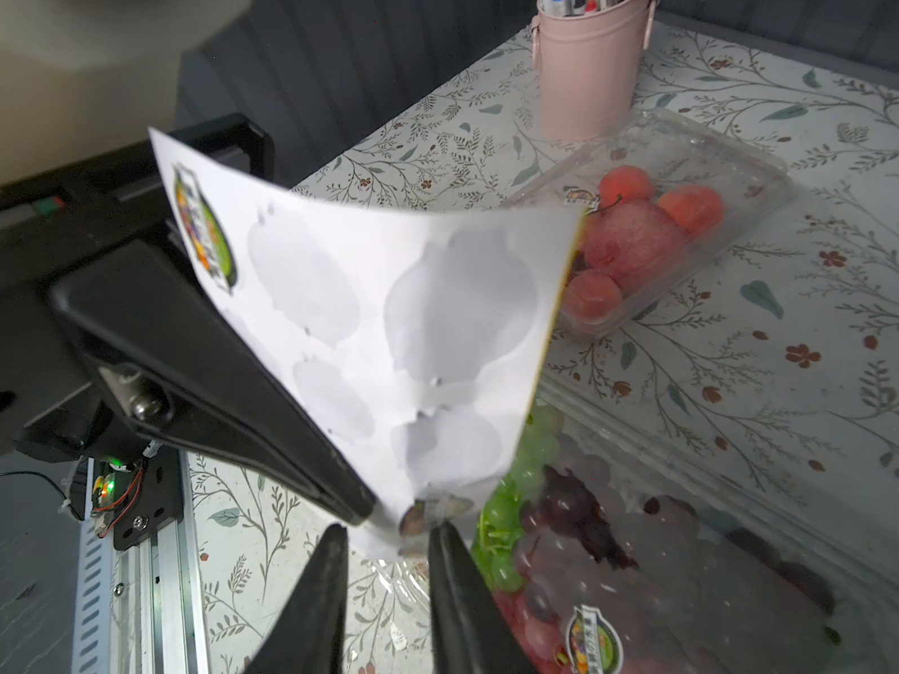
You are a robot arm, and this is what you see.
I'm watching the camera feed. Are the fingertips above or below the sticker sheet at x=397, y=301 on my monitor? below
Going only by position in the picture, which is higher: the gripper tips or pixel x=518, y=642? the gripper tips
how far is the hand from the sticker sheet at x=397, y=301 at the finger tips ~2.7 in
